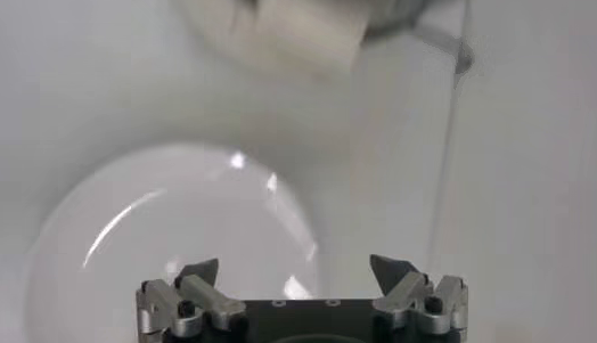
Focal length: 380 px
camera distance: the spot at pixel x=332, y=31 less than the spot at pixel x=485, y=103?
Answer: yep
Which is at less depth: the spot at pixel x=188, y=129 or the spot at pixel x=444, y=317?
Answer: That would be the spot at pixel x=444, y=317.
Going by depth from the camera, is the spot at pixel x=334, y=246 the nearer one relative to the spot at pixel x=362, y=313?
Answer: nope
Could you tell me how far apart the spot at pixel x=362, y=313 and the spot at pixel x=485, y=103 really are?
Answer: Around 21.2 inches, point to point.
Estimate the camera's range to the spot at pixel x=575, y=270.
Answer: The camera is 26.2 inches from the spot at pixel x=575, y=270.
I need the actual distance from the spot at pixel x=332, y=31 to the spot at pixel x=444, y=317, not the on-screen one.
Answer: 9.0 inches or so.
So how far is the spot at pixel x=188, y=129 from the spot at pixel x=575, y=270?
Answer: 27.1 inches or so.
